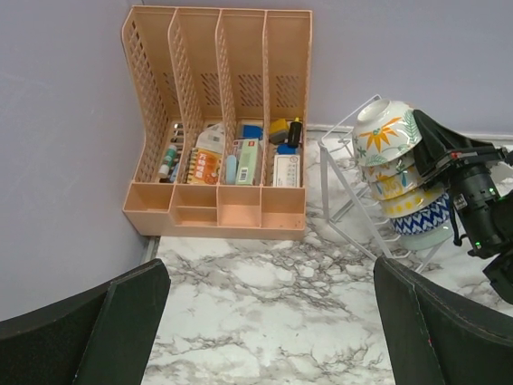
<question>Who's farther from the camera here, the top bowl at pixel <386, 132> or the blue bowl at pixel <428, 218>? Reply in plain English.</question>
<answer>Of the top bowl at pixel <386, 132> and the blue bowl at pixel <428, 218>, the more distant from the viewpoint is the blue bowl.</answer>
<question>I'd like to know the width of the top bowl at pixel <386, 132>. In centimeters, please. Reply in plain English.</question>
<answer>The physical width of the top bowl at pixel <386, 132> comes out to 8.8 centimeters.</answer>
